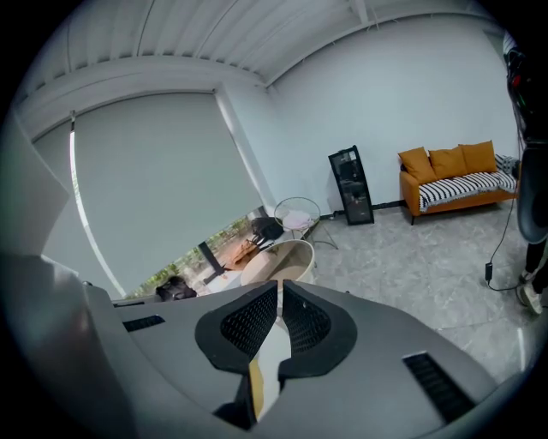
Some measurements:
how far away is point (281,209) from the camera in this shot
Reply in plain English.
Maybe 5.3 feet.
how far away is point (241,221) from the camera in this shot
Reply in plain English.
Maybe 5.7 feet.
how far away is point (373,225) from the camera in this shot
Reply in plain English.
Maybe 5.0 feet.
